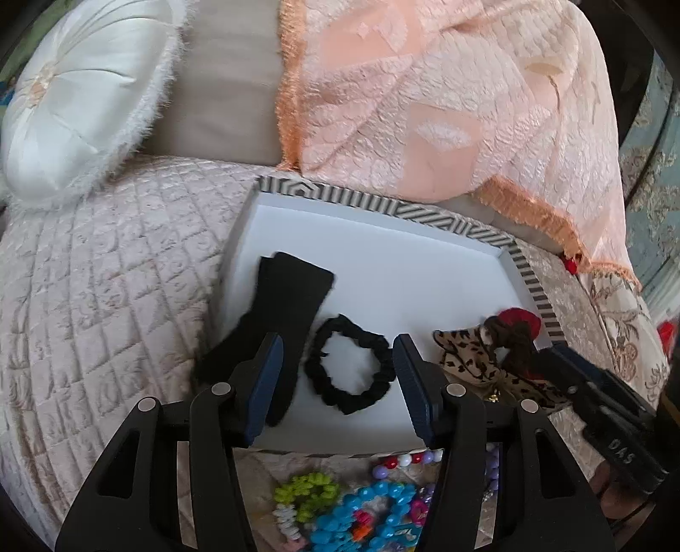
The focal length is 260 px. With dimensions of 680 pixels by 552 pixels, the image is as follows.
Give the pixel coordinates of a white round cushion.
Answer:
(85,98)

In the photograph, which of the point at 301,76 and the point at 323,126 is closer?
the point at 301,76

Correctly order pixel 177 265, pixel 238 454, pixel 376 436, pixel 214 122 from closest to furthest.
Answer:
pixel 238 454 < pixel 376 436 < pixel 177 265 < pixel 214 122

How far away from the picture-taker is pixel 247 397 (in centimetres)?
7.4

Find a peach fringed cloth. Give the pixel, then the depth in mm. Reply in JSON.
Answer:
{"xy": [425, 106], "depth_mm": 271}

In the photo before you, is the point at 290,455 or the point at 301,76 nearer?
the point at 290,455

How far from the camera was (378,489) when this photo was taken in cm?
10.5

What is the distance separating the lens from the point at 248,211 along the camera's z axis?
0.212m

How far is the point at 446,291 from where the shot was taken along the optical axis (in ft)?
0.789

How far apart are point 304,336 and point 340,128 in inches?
10.50

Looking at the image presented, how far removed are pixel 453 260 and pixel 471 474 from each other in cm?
26.4

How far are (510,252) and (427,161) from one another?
16.4 cm

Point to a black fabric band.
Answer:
[285,314]

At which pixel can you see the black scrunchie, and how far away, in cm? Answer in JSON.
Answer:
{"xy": [349, 370], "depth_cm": 16.7}

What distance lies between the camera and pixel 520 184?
309mm

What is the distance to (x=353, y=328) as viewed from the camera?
7.08 inches

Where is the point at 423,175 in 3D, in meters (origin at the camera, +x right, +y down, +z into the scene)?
(0.116, -0.139, 0.319)

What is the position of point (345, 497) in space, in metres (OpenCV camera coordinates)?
(0.005, 0.115, 0.102)

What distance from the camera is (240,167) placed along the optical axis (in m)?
0.331

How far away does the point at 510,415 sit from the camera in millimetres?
59

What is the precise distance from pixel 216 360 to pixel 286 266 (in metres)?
0.073
